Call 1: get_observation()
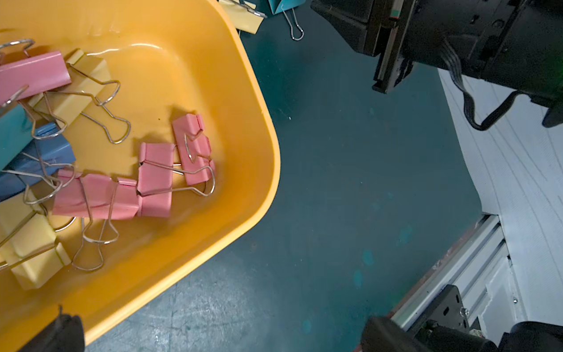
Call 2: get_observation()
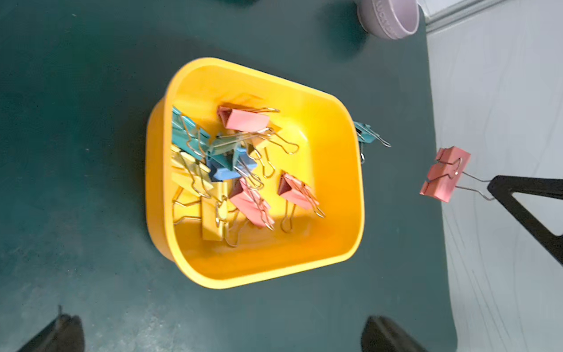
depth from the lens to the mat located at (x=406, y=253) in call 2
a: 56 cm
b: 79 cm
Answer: a
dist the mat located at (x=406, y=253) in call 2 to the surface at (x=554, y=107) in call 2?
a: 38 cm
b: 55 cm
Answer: a
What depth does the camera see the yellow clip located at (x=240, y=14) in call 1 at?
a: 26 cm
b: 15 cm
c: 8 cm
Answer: a
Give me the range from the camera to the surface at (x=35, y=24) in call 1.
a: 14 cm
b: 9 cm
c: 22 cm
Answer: a
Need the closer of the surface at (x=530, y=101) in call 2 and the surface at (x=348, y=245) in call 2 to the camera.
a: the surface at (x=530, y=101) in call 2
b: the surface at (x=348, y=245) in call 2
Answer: b
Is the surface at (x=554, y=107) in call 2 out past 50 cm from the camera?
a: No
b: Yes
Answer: b
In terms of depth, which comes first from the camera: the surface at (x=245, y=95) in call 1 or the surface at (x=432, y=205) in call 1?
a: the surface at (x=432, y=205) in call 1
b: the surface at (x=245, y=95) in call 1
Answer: b
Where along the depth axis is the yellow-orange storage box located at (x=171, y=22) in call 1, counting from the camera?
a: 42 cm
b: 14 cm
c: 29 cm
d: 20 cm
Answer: d
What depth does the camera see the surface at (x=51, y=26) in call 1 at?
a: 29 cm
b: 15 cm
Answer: b
